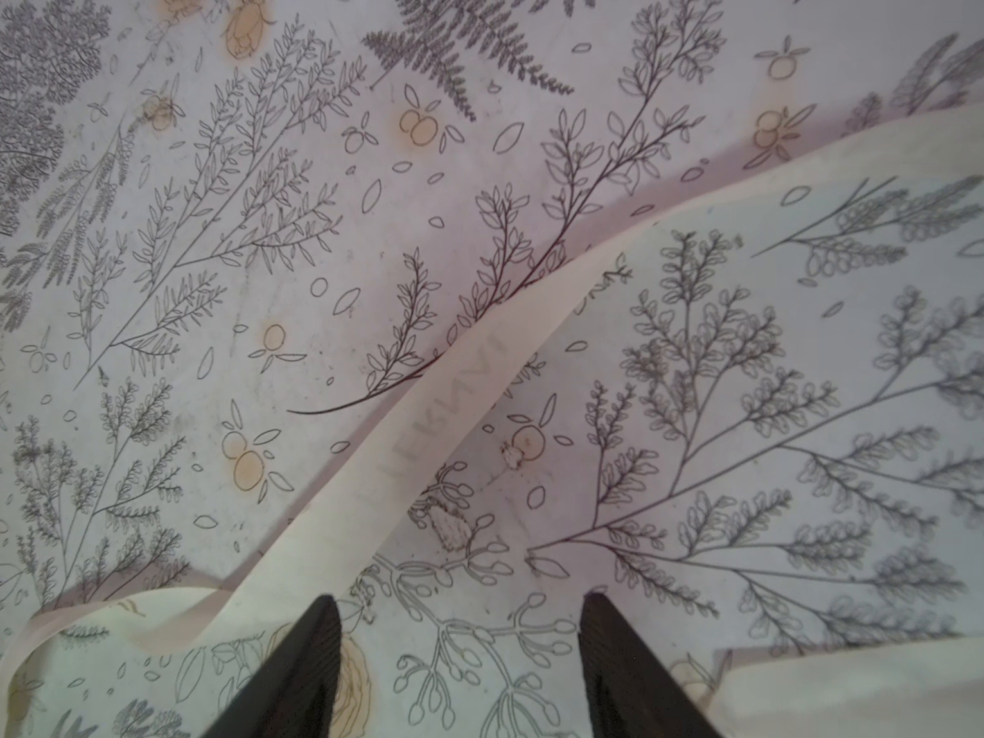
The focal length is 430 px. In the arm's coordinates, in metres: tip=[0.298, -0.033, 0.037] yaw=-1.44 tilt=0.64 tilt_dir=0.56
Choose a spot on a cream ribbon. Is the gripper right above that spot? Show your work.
Cream ribbon: pixel (881, 151)
Spot straight below the gripper: (485, 578)
Gap right in the picture ≈ 0.096 m
Gap up in the picture ≈ 0.099 m
Picture right, in the arm's axes = (cos(yaw), sin(yaw)) = (cos(-1.44), sin(-1.44)) = (0.130, -0.991)
Picture up, in the arm's axes = (-sin(yaw), cos(yaw)) = (0.991, 0.130)
Move = gap right · picture right + gap up · picture up = 0.096 · (0.130, -0.991) + 0.099 · (0.991, 0.130) = (0.111, -0.082) m
Target = tip + move = (0.298, -0.033) + (0.111, -0.082) = (0.409, -0.115) m
Distance to move = √(0.111² + (-0.082)²) = 0.138 m
Lined up (within 0.02 m)? 0.138 ≥ 0.02, so no
